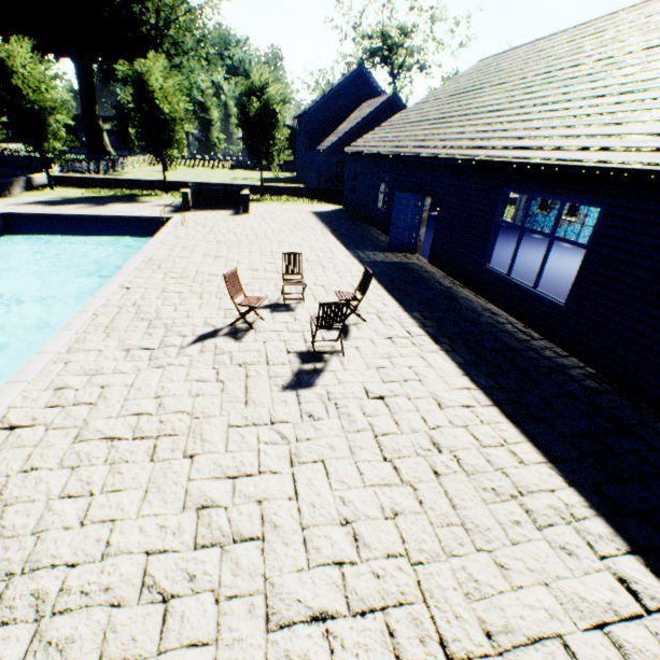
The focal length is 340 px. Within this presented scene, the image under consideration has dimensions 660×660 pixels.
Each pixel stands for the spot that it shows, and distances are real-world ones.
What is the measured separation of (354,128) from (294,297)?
79.9 ft

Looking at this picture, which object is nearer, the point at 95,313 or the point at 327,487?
the point at 327,487

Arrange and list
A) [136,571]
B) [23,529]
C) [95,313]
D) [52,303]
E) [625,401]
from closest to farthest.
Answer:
[136,571] → [23,529] → [625,401] → [95,313] → [52,303]

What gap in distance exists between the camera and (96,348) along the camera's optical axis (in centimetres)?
616

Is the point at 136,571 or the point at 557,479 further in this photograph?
the point at 557,479

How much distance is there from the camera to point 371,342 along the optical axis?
7027 millimetres

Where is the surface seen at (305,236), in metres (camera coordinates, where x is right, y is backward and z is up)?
(-1.11, -15.22, 4.16)

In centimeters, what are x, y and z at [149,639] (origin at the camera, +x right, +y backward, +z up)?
(-139, -264, -237)

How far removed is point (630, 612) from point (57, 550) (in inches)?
203

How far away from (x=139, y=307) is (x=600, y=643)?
8727 mm

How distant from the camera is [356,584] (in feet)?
10.1

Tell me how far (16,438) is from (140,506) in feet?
6.85

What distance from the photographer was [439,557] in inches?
132

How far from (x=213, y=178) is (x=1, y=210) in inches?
973

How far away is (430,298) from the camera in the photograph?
372 inches

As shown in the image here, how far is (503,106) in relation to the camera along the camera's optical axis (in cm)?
1088

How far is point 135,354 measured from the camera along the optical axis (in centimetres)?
606

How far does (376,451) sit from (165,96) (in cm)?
2575

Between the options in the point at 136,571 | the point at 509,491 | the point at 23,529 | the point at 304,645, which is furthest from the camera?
the point at 509,491

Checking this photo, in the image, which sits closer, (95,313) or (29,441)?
(29,441)

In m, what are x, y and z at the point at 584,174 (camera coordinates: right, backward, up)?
(4.54, -6.20, 2.78)

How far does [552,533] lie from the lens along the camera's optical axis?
3648 millimetres

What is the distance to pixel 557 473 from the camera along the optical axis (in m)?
4.37
